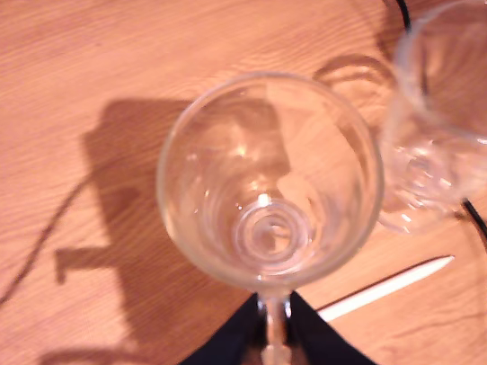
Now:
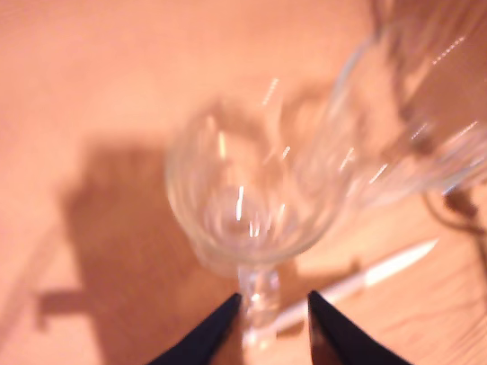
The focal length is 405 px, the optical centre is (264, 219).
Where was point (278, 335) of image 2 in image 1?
hidden
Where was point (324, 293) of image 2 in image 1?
[346, 302]
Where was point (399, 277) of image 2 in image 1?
[415, 288]
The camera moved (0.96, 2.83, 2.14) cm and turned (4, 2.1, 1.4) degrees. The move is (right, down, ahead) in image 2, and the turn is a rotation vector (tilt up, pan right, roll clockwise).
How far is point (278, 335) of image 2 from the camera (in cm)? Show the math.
Match in image 1: hidden, so can't triangulate
Depth by eye ≈ 24.2 cm
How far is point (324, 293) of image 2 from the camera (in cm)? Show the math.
Match in image 1: (346, 302)
Lens distortion: small
With the camera's turn undone = (346, 302) rotated by (-4, -2.1, -1.4) degrees = (334, 329)
Parallax in y = 329 - 293 = 36 px
Pixels from centre = 329 - 219 = 110 px
Depth = (focal length × move down - pixels from centre × move ahead) / parallax = (405 × 2.83 - 110 × 2.14) / 36 = (1146.15 - 235.4) / 36 = 910.75 / 36 = 25.3 cm
